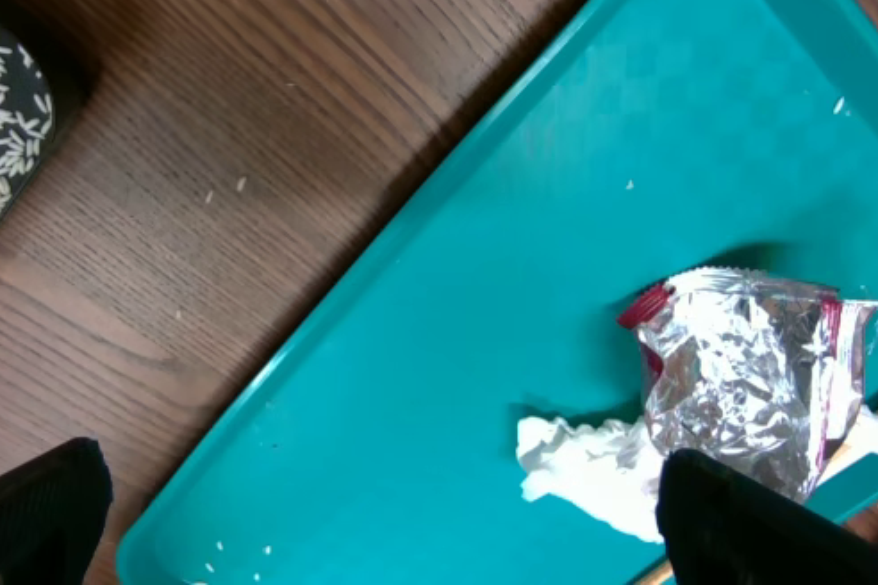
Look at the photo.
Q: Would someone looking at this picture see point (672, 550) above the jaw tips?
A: no
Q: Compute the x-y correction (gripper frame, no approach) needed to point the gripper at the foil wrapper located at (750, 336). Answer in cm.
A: right: 14.7 cm, down: 5.5 cm
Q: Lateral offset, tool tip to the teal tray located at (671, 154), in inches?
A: right: 4.5 in
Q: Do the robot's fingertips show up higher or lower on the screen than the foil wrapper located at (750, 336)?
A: lower
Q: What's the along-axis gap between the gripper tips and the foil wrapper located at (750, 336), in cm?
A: 12.5 cm
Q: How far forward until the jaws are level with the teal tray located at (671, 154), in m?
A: 0.155 m
